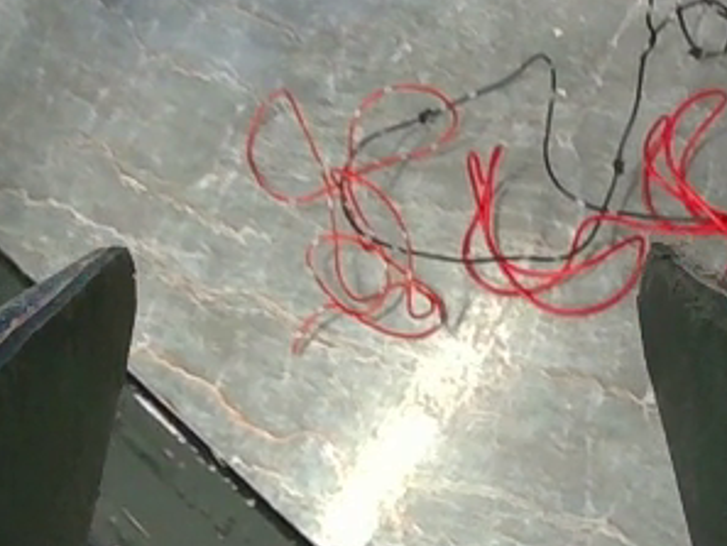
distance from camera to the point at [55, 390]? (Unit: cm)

About 12.0 cm from the camera.

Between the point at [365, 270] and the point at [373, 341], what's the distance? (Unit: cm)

Looks like 2.8 cm.

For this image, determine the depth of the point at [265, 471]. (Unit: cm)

Looks like 38.8 cm.

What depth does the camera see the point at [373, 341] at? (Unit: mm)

Roughly 380 mm from the viewpoint.

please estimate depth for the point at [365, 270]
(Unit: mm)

The point at [365, 270] sits about 387 mm away.

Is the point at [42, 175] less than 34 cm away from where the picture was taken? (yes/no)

no

